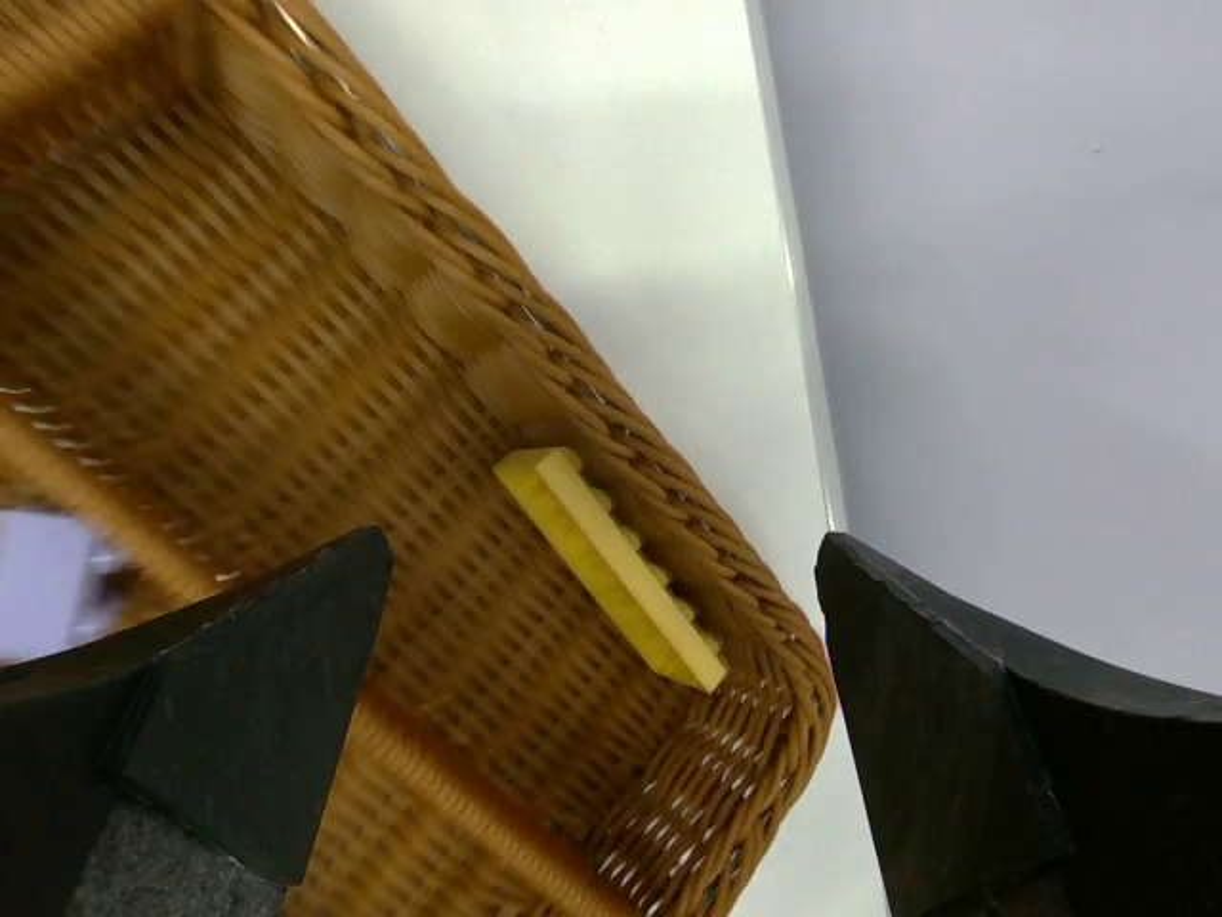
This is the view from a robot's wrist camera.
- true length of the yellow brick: 9.7 centimetres.
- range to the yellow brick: 22.6 centimetres.
